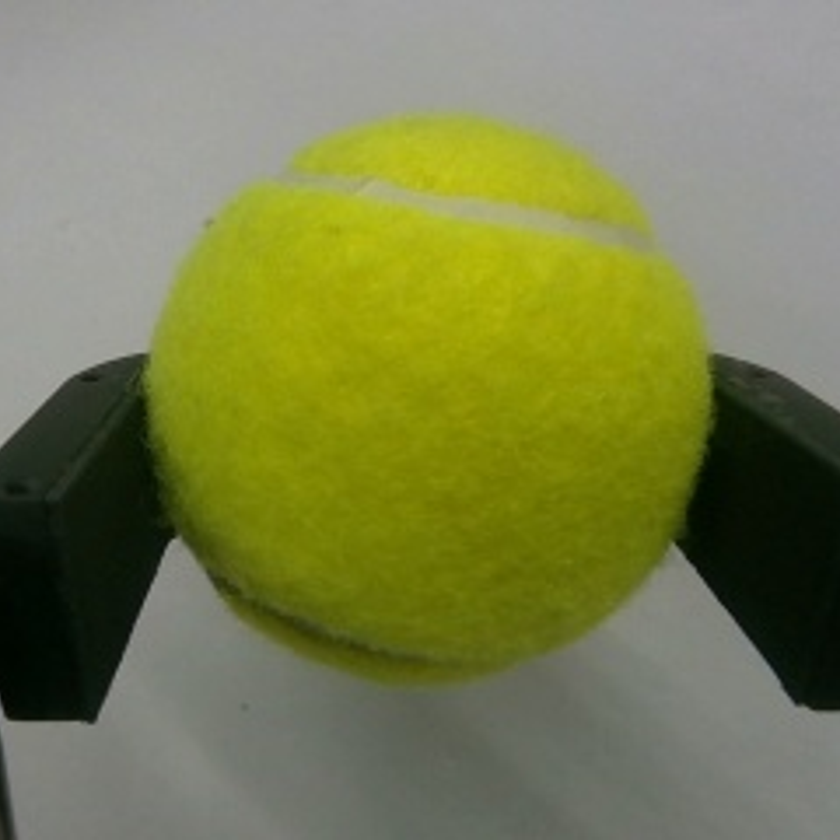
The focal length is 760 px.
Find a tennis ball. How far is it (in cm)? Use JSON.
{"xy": [428, 362], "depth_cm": 7.1}
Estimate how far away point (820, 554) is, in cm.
7.5
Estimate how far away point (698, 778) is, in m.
0.141
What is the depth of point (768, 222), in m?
0.205
